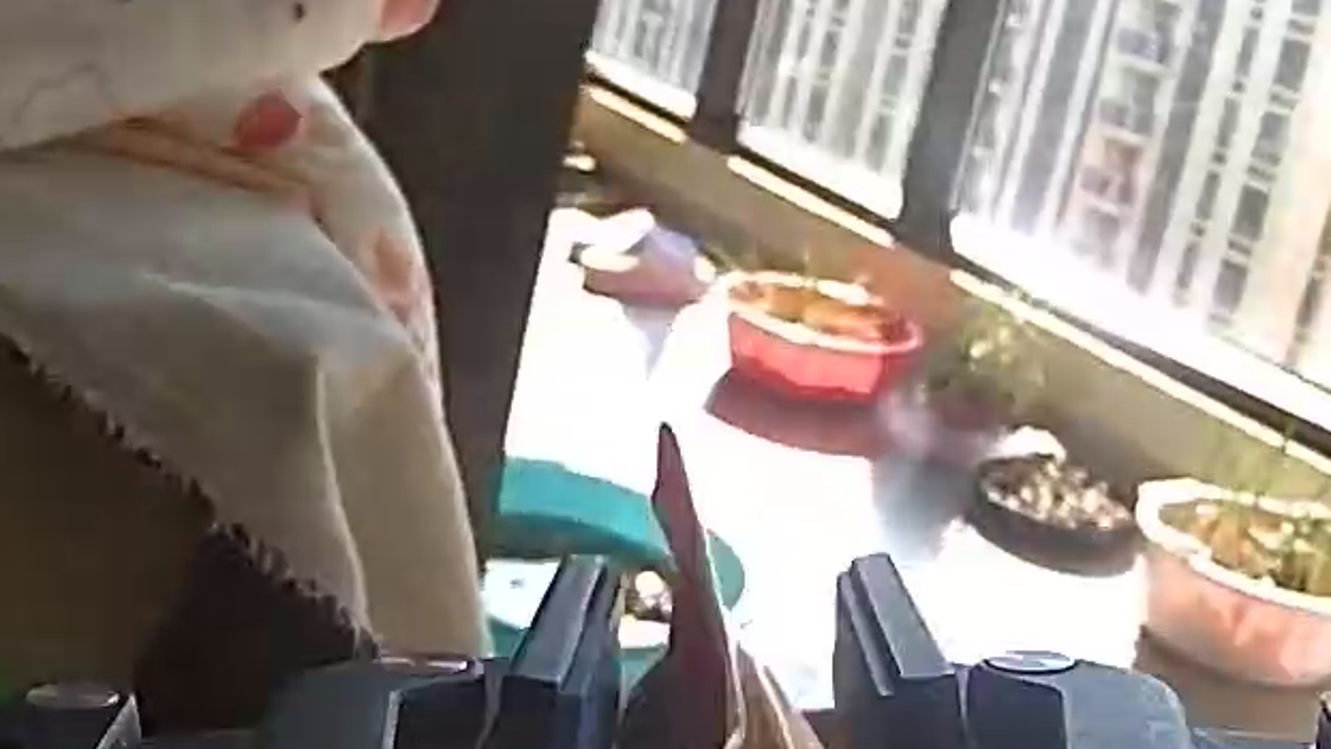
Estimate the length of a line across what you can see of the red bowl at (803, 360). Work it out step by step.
Actual size: about 29.0 cm
Opposite edges: (729, 324), (913, 356)
Size in pixels = sqrt((913 - 729)^2 + (356 - 324)^2) = 187 px
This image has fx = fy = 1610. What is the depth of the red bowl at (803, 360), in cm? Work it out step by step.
Depth = focal length * actual size / size in pixels = 1610 * 29.0 / 187 = 249.7 cm
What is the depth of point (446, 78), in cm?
101.8
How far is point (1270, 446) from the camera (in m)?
2.177
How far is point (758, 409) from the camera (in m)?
2.422
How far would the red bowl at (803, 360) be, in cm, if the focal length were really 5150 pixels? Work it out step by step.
Depth = focal length * actual size / size in pixels = 5150 * 29.0 / 187 = 798.7 cm
